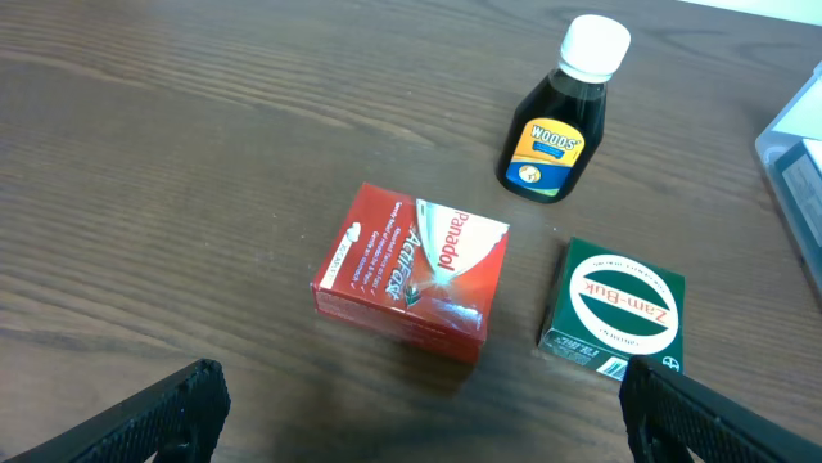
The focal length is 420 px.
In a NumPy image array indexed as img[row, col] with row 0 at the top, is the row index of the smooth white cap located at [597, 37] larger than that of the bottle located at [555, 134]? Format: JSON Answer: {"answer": "no"}
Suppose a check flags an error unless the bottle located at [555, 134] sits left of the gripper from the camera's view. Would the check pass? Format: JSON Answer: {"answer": "no"}
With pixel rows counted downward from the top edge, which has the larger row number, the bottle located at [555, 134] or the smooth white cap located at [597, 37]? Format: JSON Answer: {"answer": "the bottle"}
